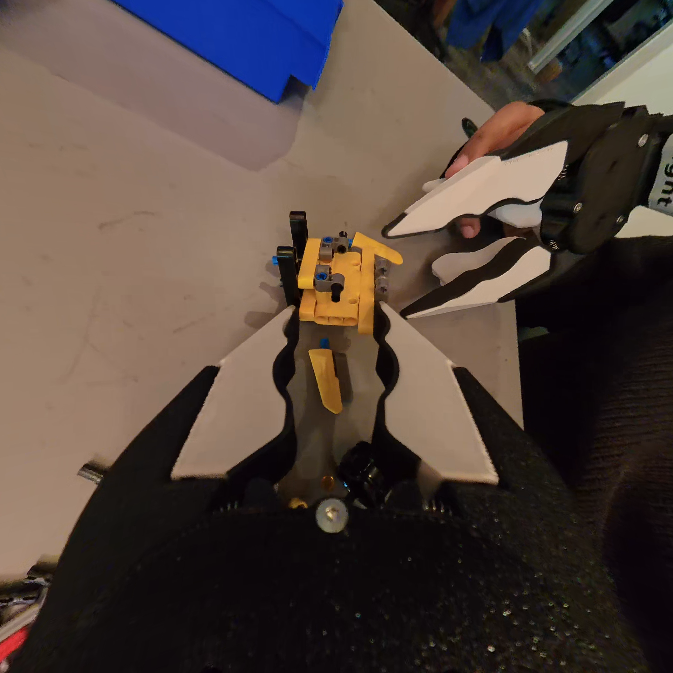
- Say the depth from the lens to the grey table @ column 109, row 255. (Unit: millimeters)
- 136 mm
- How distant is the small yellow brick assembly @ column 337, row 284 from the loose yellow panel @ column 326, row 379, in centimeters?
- 5.5 cm
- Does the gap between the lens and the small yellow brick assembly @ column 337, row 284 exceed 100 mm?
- yes
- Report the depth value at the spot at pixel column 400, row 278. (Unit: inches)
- 8.8 in
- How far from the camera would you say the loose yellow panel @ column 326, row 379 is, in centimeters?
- 16.0 cm
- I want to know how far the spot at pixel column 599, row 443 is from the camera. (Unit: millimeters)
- 213 mm
